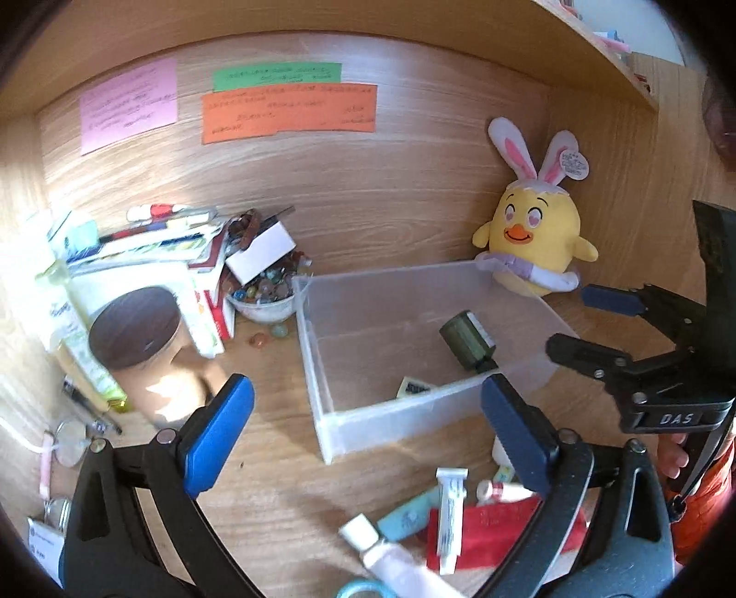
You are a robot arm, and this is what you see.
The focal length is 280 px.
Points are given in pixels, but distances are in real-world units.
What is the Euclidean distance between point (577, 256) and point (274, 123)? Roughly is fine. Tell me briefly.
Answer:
The estimated distance from point (274, 123) to point (577, 256) is 429 mm.
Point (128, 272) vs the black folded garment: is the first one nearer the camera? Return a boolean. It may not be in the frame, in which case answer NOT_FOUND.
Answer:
NOT_FOUND
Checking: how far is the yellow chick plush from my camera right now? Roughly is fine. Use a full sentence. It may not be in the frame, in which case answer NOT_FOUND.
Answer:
Relative to the camera, the yellow chick plush sits at a depth of 333 mm.
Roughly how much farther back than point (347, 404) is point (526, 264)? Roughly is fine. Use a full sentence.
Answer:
The distance from the camera to point (526, 264) exceeds that to point (347, 404) by 81 mm.
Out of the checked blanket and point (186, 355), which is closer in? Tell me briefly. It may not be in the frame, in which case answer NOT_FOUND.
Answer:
NOT_FOUND
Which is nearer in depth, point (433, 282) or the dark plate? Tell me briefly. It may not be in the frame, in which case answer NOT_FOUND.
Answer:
NOT_FOUND
